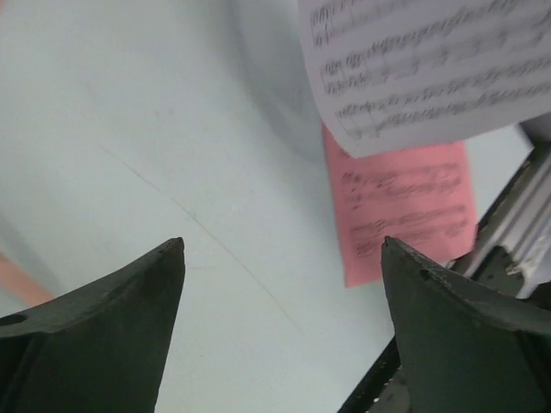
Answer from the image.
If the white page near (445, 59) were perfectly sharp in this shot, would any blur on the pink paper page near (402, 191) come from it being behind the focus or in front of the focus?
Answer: Behind the focus
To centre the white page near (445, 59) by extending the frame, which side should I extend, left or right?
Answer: Right
